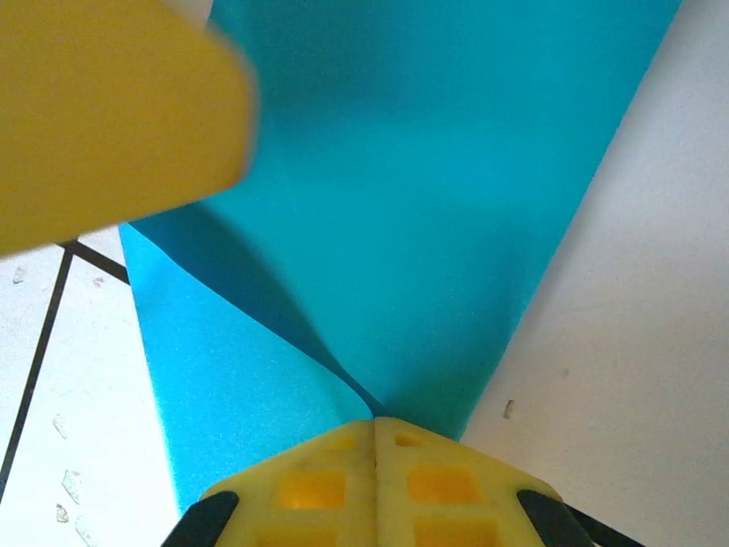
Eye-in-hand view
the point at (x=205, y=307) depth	4 in
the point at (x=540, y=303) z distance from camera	3 in
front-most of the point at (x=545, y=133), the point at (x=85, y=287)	the point at (x=545, y=133)
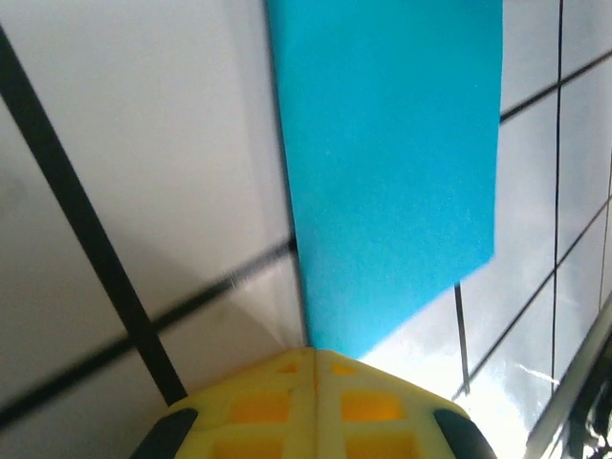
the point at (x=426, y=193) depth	5 in
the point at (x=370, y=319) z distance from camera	4 in
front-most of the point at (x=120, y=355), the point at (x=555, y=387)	the point at (x=120, y=355)
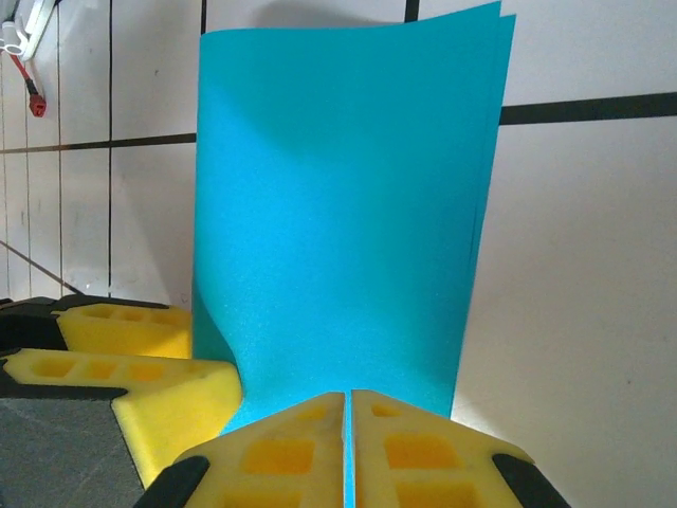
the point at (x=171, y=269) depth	8 in
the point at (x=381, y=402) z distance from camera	3 in
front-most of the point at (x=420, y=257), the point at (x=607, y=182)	the point at (x=607, y=182)
